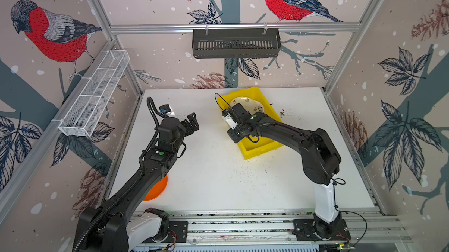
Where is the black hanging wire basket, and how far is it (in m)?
(208, 43), 0.969 m
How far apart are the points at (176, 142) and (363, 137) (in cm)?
89.5
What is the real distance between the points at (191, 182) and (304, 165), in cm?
51.3
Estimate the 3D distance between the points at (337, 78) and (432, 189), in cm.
71.4
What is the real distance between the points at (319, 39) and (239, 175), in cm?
81.0
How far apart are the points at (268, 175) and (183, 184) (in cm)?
38.4
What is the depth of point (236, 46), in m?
1.092
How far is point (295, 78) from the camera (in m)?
1.249
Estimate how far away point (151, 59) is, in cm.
111.5
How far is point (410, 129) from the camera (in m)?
0.706
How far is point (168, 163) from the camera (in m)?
0.598
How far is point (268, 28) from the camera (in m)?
0.942
